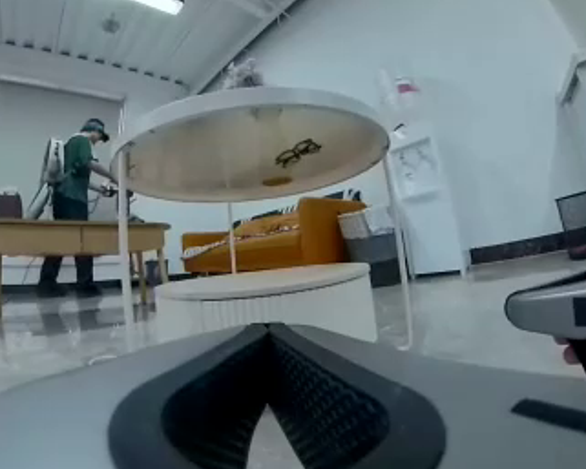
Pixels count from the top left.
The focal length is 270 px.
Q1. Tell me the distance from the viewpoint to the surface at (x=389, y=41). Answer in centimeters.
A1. 172.0

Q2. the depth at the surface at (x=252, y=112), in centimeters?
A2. 32.6

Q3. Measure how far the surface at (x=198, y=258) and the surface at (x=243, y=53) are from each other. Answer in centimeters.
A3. 248.4

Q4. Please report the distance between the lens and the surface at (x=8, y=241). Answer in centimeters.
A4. 76.1

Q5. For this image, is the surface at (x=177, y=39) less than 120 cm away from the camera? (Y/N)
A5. N.

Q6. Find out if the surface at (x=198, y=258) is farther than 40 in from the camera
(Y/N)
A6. Y.

